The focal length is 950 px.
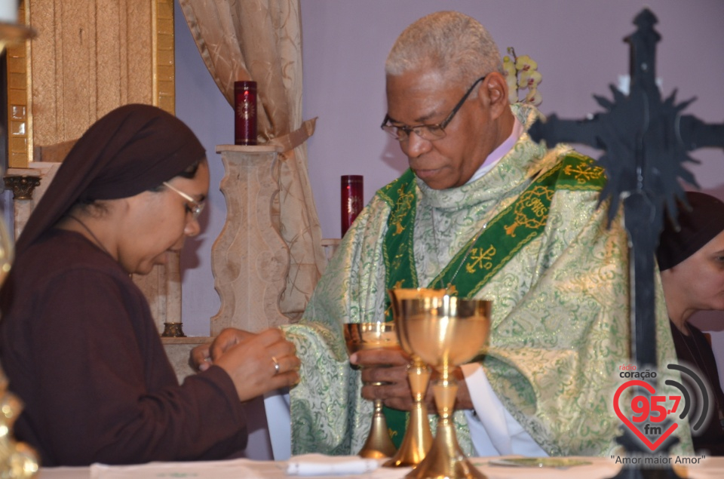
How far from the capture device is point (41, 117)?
4875 mm

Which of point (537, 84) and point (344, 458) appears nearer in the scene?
point (344, 458)

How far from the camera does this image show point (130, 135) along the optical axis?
253 centimetres

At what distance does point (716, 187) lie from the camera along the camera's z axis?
616 cm

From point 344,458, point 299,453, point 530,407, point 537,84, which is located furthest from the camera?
point 537,84

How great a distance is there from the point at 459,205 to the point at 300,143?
216cm

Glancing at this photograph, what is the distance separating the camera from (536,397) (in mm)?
2641

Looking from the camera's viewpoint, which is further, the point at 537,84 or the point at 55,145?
the point at 537,84

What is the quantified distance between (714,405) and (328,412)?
183 cm

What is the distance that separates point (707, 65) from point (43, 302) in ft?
17.2

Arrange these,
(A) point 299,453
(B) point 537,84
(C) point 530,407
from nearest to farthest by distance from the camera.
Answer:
1. (C) point 530,407
2. (A) point 299,453
3. (B) point 537,84

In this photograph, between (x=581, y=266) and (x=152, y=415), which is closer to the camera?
(x=152, y=415)

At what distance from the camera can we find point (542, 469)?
2148 millimetres

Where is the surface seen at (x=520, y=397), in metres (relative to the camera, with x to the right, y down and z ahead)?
(0.45, 0.44, 2.68)

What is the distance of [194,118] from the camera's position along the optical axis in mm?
5434

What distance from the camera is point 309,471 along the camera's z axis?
2.10 m

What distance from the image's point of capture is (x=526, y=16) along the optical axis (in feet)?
20.0

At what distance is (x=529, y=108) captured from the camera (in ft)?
12.2

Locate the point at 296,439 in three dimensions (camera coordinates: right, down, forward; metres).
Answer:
(-0.22, 0.67, 3.20)

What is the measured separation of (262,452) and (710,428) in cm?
248

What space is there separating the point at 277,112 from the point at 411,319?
3.74m

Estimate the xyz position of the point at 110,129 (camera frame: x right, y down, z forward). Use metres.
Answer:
(-0.66, -0.29, 2.52)

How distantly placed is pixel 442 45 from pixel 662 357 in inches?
50.6
